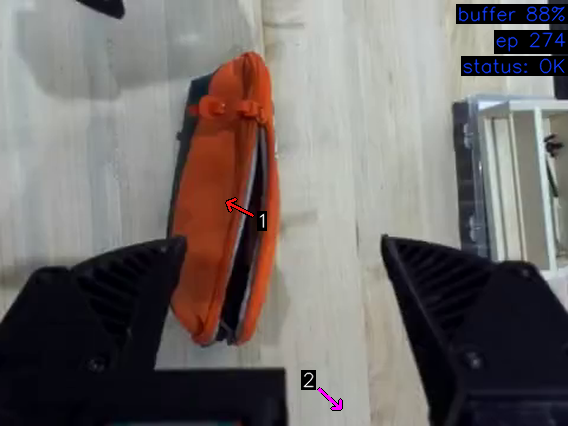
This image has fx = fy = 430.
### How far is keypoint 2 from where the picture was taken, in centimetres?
About 43.6 cm.

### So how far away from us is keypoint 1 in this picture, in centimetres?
About 32.0 cm.

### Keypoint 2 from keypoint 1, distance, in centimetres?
About 25.4 cm.

